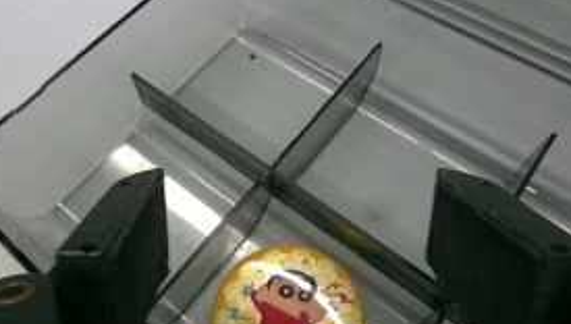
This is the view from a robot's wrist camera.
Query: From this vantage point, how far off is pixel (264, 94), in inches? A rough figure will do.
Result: 7in
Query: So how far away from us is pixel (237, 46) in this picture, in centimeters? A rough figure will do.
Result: 18cm
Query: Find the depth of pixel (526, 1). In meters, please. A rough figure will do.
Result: 0.19m
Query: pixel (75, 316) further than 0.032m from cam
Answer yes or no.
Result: yes
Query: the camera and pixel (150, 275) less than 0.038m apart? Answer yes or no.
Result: no
